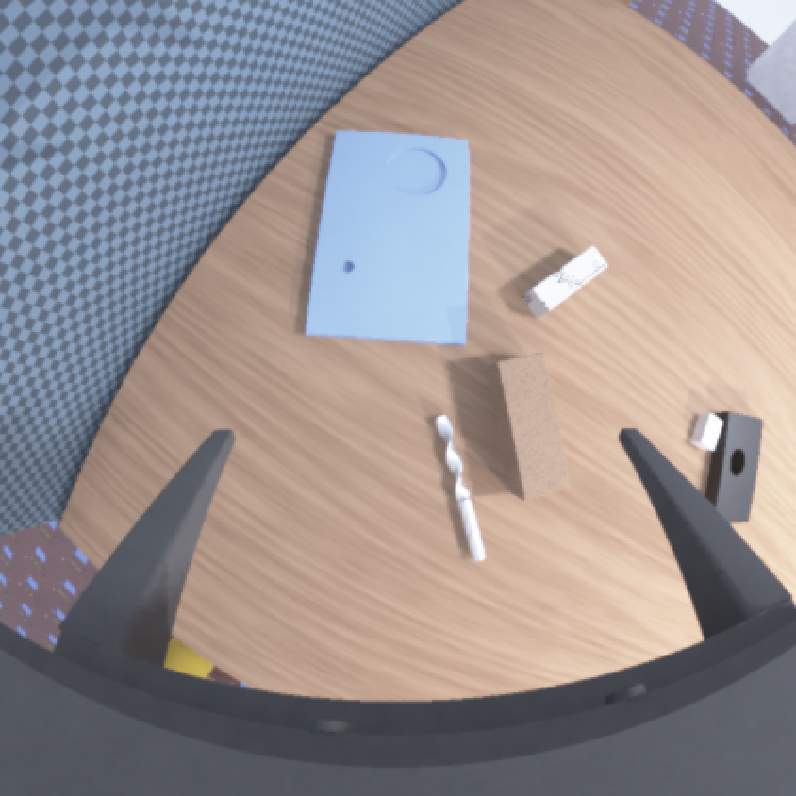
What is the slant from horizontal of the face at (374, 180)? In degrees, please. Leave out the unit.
1
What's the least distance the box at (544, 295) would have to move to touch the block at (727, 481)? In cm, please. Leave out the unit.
19.7
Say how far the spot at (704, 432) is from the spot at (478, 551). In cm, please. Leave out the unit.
24.3
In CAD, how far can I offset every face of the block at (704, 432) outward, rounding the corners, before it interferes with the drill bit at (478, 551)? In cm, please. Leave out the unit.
23.0
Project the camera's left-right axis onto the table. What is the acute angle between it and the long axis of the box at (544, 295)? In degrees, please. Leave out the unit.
35
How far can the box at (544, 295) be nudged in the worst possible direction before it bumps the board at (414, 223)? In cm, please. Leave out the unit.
5.0
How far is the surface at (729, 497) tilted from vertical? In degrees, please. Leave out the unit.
89
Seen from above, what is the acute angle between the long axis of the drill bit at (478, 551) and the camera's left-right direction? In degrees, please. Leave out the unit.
75
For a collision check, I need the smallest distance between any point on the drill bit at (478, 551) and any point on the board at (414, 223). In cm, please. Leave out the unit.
5.6
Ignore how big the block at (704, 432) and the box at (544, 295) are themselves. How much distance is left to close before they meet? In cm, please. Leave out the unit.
17.9
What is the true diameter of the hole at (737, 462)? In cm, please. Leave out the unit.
2.8
